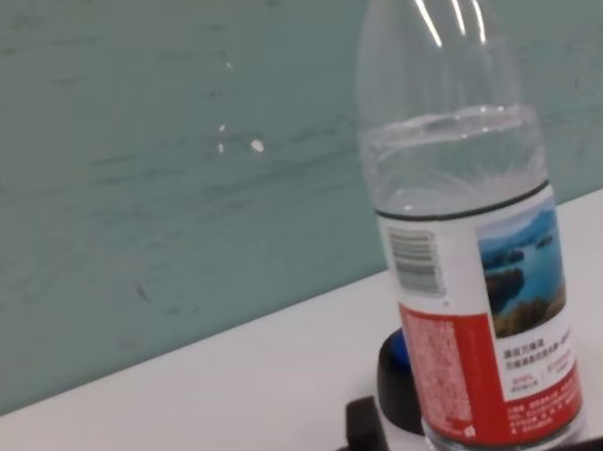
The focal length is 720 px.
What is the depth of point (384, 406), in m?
0.373
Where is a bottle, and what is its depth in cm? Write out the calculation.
Position in the image: (452, 148)
Opposite edges: (378, 219), (549, 185)
Size in the image = √((549 - 378)² + (219 - 185)²) = 174 px
True size ≈ 6.0 cm
Distance = focal length × true size / size in the image = 720 × 6.0 / 174 = 24.8 cm
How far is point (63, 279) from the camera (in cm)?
48.4
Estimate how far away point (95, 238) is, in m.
0.487
